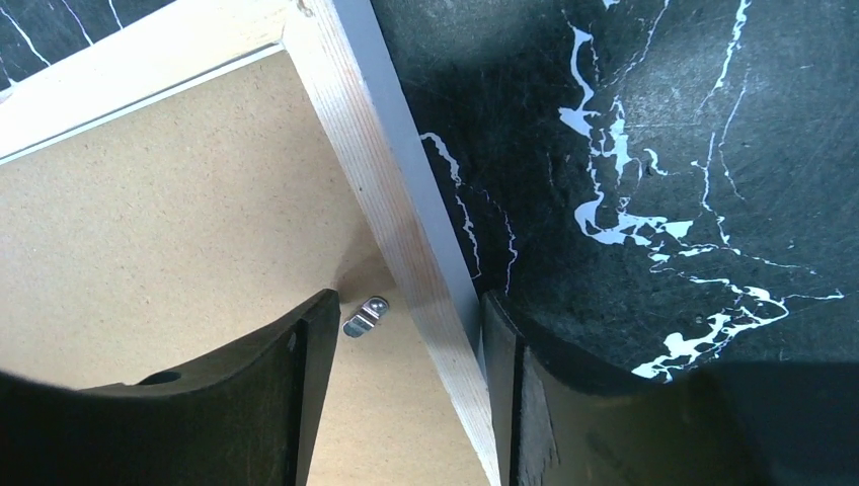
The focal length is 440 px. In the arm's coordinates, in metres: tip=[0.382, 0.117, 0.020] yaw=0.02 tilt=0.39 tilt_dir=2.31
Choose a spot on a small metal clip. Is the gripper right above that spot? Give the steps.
Small metal clip: pixel (359, 324)
Going straight down, the gripper lands at: (406, 299)
Error right in the image ~ -0.017 m
Error up in the image ~ -0.014 m
Image right, in the arm's axes = (cos(yaw), sin(yaw)) = (cos(0.02), sin(0.02)) = (1.000, 0.020)
Image up, in the arm's axes = (-sin(yaw), cos(yaw)) = (-0.020, 1.000)
Move = error right * image right + error up * image up = -0.017 * (1.000, 0.020) + (-0.014) * (-0.020, 1.000) = (-0.017, -0.014) m
Goal = tip + move = (0.382, 0.117) + (-0.017, -0.014) = (0.365, 0.103) m
Distance to move = sqrt((-0.017)**2 + (-0.014)**2) = 0.022 m
Lined up (within 0.02 m)? 0.022 >= 0.02, so no
